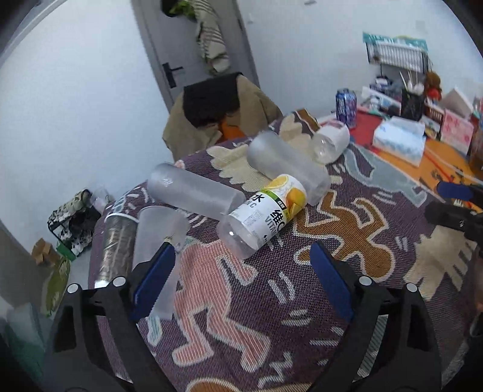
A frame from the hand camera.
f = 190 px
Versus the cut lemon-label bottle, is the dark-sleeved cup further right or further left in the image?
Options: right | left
left
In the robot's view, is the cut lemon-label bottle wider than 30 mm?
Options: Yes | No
Yes
